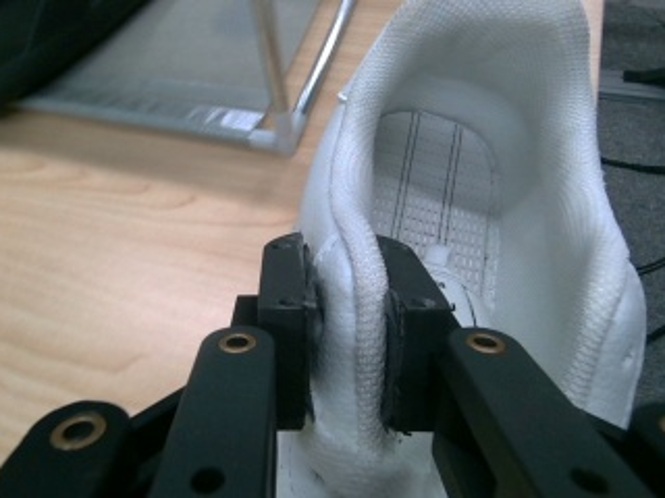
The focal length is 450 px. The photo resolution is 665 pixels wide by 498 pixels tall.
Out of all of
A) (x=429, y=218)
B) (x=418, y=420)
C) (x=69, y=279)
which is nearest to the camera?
(x=418, y=420)

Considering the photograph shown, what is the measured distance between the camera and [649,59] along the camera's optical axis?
1167 millimetres

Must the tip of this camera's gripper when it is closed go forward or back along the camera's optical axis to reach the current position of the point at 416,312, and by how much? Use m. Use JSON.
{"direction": "back", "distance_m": 0.035}

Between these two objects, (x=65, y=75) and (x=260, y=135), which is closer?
(x=260, y=135)

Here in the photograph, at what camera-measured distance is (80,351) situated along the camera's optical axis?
0.744ft

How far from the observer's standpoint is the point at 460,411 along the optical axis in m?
0.07

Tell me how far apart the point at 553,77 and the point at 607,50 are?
52.47 inches

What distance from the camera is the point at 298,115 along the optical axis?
281 mm

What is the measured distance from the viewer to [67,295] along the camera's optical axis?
243 mm

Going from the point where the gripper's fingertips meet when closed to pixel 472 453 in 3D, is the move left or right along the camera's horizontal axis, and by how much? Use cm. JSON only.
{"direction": "right", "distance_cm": 2.1}

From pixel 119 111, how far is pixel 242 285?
16.4 centimetres

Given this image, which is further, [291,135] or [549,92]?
[291,135]

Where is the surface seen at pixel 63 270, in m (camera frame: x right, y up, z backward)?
(-0.157, -0.013, -0.251)

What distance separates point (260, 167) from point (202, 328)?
0.11 m

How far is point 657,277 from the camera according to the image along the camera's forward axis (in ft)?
2.99

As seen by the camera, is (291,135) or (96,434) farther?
(291,135)

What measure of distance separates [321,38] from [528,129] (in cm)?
23.0

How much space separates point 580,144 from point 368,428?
8.5 centimetres

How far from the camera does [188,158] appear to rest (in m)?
0.28

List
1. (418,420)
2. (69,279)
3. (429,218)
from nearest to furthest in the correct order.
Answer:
1. (418,420)
2. (429,218)
3. (69,279)

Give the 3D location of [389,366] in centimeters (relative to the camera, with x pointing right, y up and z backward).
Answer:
(1.0, -2.1, -8.3)

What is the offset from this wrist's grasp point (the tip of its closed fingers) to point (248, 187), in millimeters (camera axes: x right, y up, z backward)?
(-51, 43, -157)

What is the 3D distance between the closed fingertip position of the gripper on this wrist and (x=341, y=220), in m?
0.02

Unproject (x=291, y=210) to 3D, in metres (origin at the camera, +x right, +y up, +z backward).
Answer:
(-0.024, 0.022, -0.259)

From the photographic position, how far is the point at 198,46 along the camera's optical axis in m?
0.33

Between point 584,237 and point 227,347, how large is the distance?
0.08 meters

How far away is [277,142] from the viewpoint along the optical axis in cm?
27.2
